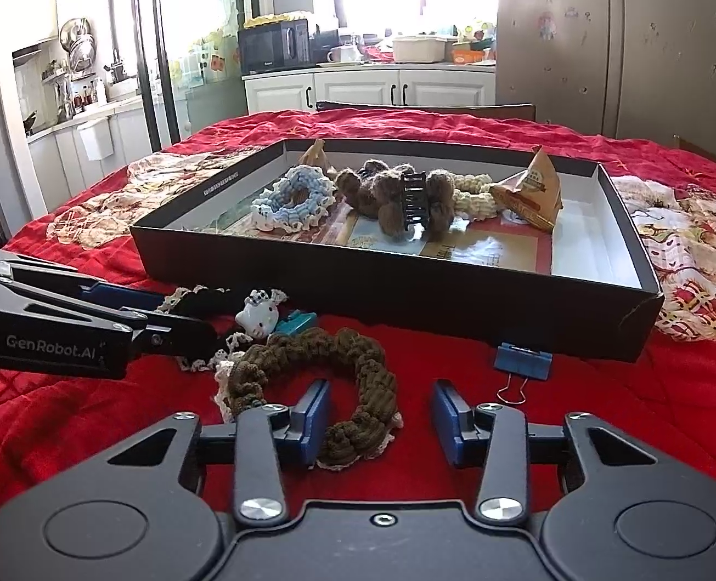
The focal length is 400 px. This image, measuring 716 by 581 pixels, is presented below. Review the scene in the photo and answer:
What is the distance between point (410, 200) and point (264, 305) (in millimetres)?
122

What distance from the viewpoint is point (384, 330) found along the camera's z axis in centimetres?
20.5

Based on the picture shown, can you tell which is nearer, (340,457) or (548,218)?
(340,457)

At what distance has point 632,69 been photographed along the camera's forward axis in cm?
98.2

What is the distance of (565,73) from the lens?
43.34 inches

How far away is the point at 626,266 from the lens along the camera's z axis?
199mm

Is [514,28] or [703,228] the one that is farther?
[514,28]

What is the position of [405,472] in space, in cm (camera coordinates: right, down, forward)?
(1.7, 6.6, 13.8)

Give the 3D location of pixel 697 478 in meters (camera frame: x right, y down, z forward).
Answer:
(0.061, 0.034, 0.049)

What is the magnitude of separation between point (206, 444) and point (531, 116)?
2.496 ft

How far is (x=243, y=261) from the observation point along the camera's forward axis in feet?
0.731

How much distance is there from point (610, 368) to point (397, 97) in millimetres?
1831

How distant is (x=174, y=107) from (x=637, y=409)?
7.215 ft

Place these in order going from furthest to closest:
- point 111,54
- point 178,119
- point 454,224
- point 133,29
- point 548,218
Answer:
point 111,54
point 178,119
point 133,29
point 454,224
point 548,218

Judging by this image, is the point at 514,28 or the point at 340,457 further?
the point at 514,28

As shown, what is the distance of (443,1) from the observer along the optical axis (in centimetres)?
176.2

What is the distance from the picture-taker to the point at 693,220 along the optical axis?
0.288 meters

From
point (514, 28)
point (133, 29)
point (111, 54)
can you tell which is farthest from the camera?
point (111, 54)

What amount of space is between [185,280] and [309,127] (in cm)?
42.9

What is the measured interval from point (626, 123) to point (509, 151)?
1.171 metres

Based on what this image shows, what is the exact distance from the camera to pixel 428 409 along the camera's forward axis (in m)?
0.160

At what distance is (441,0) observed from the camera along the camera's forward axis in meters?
1.764

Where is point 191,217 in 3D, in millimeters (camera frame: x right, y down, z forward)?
(-134, -58, 307)
